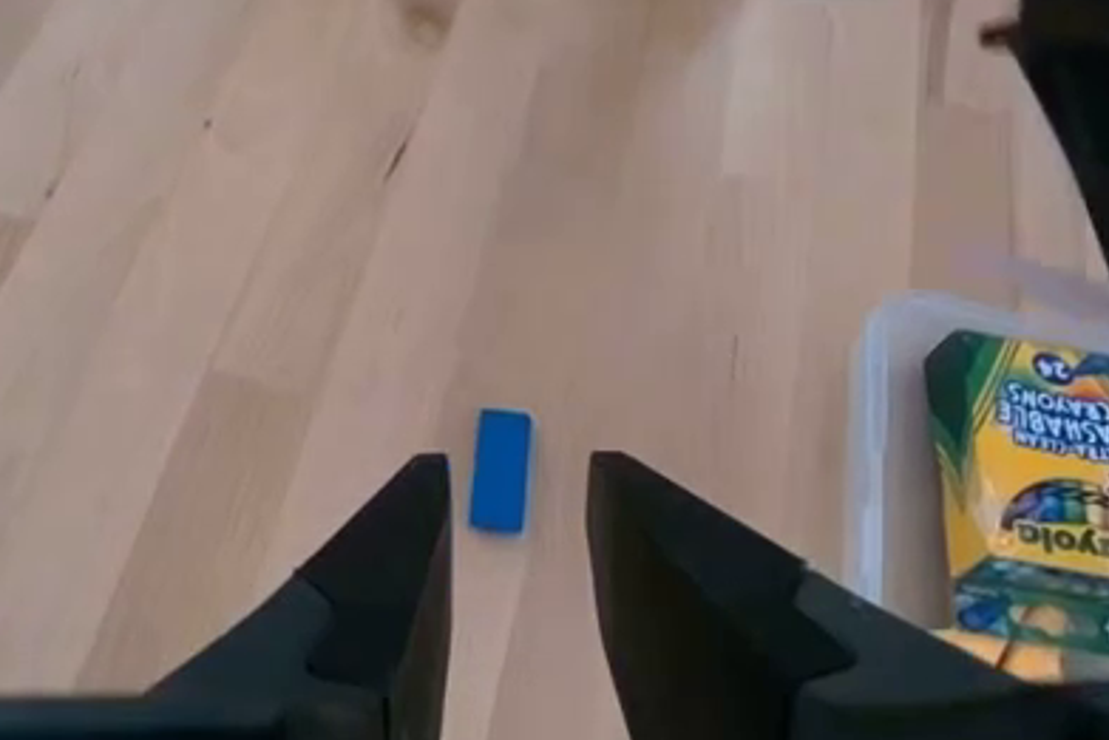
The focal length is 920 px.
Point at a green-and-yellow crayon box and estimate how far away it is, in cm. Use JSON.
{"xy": [1059, 520], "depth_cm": 32.5}
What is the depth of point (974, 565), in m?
0.33
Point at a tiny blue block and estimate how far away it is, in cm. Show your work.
Location: (503, 426)
Edges: (495, 532), (507, 411)
Size in pixels = √((507 - 495)² + (532 - 411)²) = 122 px
Actual size ≈ 4.9 cm
Depth = focal length × actual size / size in pixels = 920 × 4.9 / 122 = 37.0 cm
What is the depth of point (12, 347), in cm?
37.0
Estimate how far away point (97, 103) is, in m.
0.43
